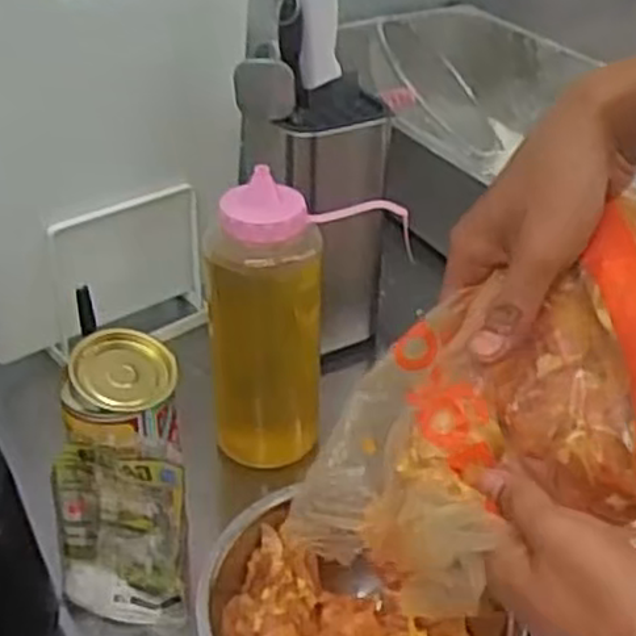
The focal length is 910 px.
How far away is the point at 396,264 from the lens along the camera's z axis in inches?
38.17

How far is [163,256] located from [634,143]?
1.711ft

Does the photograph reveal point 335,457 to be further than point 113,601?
No

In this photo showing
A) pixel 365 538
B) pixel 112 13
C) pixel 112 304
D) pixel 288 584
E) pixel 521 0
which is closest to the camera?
pixel 365 538

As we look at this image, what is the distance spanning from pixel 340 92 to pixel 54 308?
31.8 centimetres

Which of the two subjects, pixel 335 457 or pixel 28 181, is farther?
pixel 28 181

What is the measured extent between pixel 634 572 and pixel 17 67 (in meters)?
0.579

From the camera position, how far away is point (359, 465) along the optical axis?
46.6cm

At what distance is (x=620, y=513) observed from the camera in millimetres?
415

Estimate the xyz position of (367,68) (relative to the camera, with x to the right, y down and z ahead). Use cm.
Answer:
(6.8, -34.3, 124.2)

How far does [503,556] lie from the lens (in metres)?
0.394

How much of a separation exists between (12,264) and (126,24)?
0.773 ft

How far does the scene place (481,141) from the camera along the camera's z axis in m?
1.162

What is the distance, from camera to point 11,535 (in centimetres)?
58.7

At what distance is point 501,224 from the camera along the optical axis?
0.435m

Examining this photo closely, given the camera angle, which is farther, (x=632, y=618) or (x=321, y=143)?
(x=321, y=143)

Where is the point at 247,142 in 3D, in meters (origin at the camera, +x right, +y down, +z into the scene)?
(-0.056, -0.141, 0.731)

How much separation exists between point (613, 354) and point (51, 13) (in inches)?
18.97

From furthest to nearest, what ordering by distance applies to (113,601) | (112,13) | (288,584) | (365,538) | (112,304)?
(112,304)
(112,13)
(113,601)
(288,584)
(365,538)

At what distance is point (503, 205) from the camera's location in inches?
16.89

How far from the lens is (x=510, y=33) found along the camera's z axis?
1223 millimetres

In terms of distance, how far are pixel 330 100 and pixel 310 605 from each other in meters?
0.405

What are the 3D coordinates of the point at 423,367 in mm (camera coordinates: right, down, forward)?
(56, 26, 476)
